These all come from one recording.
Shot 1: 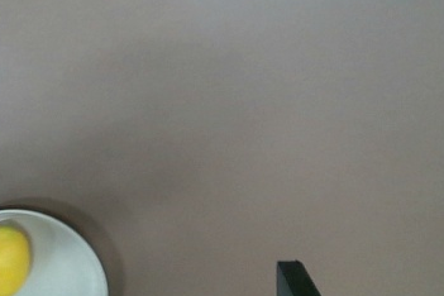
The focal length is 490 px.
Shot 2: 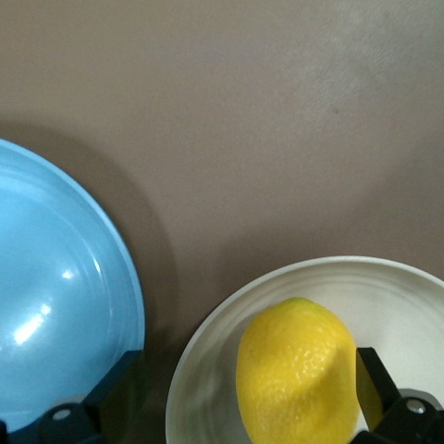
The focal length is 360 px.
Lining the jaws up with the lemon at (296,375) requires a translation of 2.0 centimeters right and 0.5 centimeters down.
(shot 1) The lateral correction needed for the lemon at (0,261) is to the left.
